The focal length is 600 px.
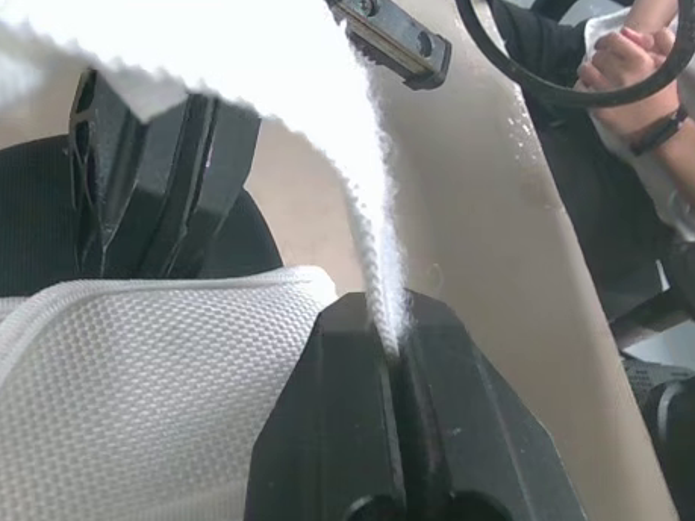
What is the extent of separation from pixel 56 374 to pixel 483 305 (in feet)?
0.45

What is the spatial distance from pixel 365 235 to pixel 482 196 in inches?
6.04

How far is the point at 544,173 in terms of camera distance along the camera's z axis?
0.25 meters

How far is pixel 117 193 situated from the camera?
0.10 meters

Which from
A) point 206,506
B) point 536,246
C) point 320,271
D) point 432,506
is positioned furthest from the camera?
point 536,246

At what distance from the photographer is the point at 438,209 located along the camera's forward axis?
206 millimetres

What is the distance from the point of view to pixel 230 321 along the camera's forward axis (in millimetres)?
107

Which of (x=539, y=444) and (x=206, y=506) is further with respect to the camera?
(x=206, y=506)

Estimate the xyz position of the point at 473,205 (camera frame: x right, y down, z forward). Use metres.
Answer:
(0.045, -0.020, 0.216)

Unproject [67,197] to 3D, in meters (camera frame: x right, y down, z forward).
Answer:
(-0.059, -0.013, 0.125)

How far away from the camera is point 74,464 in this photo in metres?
0.09

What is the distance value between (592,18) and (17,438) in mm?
943

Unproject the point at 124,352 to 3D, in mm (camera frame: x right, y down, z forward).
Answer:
(-37, 15, 98)

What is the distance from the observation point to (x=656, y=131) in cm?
69.2

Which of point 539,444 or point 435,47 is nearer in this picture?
point 539,444

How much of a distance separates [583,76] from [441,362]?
694 mm

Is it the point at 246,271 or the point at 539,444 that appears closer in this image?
the point at 539,444

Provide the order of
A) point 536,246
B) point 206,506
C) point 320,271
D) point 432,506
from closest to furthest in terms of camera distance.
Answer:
point 432,506 < point 206,506 < point 320,271 < point 536,246

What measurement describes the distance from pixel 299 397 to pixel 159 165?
0.185 ft

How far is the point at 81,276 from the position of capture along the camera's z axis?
0.12 m

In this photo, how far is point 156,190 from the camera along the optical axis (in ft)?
0.34

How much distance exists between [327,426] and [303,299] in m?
0.06

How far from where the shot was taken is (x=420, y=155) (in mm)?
216
